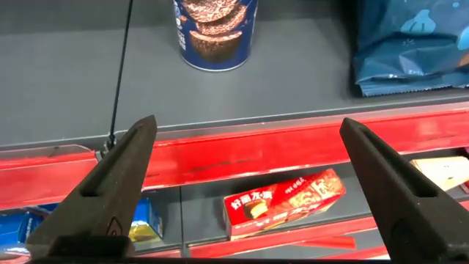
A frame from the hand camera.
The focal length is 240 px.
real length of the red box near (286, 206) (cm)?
I'd guess 23.8 cm.

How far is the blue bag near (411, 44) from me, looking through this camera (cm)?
17.9 cm, roughly.

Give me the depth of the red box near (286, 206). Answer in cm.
The camera is 45.3 cm from the red box near (286, 206).

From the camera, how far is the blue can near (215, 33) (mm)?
I'd estimate 190 mm.

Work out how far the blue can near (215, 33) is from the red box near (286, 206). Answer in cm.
Roughly 36.2 cm in a straight line.

